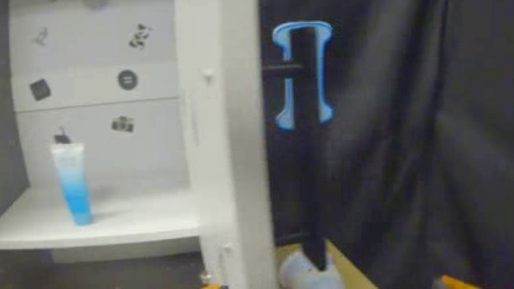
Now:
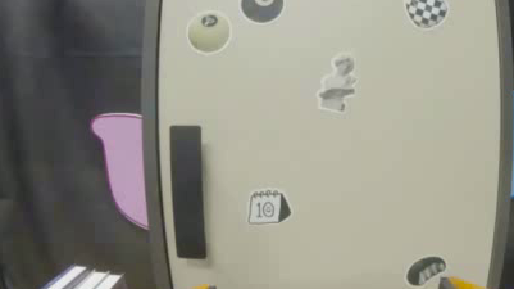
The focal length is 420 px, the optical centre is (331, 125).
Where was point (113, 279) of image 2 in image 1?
out of view
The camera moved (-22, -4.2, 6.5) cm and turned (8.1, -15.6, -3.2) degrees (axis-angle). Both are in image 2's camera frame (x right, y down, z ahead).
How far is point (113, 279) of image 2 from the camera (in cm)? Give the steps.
In image 1: out of view, so can't triangulate
Estimated depth ≈ 69.4 cm
